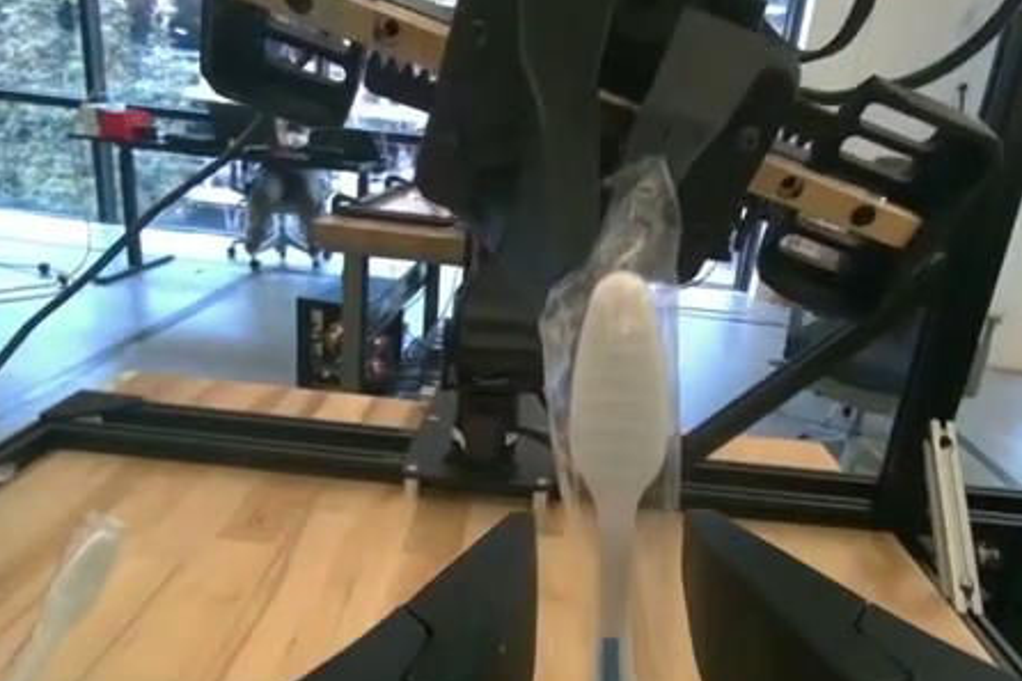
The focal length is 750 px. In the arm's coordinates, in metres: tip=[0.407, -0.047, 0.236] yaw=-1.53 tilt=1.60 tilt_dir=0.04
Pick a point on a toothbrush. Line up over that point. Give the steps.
Toothbrush: pixel (619, 427)
Spot straight below the gripper: (618, 526)
Gap right in the image ≈ -0.002 m
Gap up in the image ≈ -0.006 m (measured in the arm's xy plane; from this camera angle, the point appears above the landing spot)
Image right, in the arm's axes = (cos(yaw), sin(yaw)) = (cos(-1.53), sin(-1.53)) = (0.041, -0.999)
Image up, in the arm's axes = (-sin(yaw), cos(yaw)) = (0.999, 0.041)
Move = gap right × image right + gap up × image up = -0.002 × (0.041, -0.999) + (-0.006) × (0.999, 0.041) = (-0.006, 0.002) m
Target = tip + move = (0.407, -0.047) + (-0.006, 0.002) = (0.401, -0.045) m
Distance to move = √((-0.006)² + 0.002²) = 0.006 m
Lined up before moving (within 0.02 m)? 0.006 < 0.02, so yes
